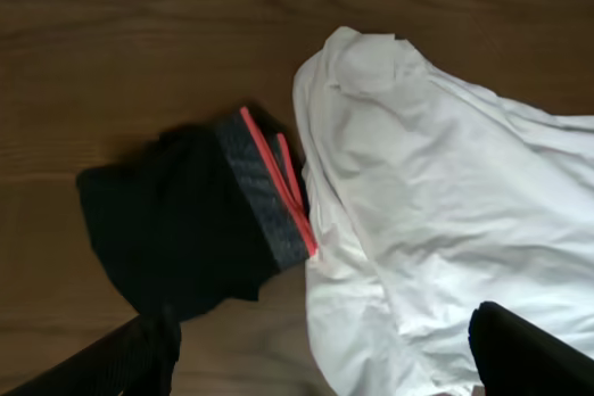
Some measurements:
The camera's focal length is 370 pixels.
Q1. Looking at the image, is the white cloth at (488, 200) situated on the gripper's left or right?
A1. right

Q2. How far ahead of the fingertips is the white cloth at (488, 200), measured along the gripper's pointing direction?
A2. roughly 34.2 cm

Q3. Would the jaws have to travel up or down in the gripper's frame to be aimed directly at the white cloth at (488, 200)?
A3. down

